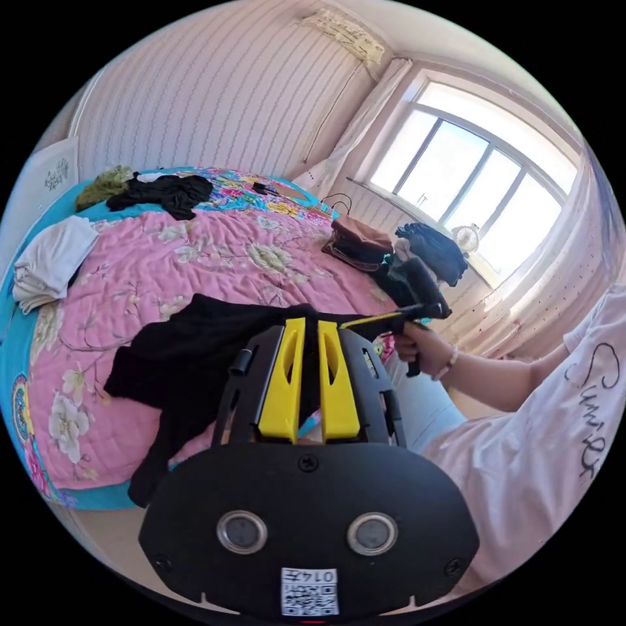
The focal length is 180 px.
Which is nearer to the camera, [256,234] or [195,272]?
[195,272]

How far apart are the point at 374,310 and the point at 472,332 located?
1.46 m

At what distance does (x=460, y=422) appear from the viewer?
1.133 feet

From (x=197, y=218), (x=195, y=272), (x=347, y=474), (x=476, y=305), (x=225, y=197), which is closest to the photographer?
(x=347, y=474)

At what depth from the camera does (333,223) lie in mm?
845

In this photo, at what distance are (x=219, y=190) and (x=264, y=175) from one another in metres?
1.10

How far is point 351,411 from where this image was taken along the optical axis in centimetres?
6.8

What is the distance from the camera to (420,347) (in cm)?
28.2

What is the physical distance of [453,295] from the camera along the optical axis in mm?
1578

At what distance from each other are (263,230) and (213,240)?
24.9 centimetres

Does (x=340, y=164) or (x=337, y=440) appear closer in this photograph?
(x=337, y=440)

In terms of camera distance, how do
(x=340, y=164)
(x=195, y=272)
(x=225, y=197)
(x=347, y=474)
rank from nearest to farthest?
(x=347, y=474) < (x=195, y=272) < (x=225, y=197) < (x=340, y=164)

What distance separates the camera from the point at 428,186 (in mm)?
1564

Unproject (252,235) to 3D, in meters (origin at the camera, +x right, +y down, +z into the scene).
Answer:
(-0.278, -0.361, 0.711)

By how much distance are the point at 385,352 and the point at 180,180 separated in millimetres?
1469

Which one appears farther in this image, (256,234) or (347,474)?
(256,234)

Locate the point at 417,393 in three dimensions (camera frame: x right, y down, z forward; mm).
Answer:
(294, 214, 466)

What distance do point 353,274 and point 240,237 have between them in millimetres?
536

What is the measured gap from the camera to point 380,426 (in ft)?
0.20

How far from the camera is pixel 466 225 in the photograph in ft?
4.72

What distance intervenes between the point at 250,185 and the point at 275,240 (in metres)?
0.98

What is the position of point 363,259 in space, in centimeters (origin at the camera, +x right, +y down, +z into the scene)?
(23.2, -30.1, 87.4)

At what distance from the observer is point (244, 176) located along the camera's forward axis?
1415mm
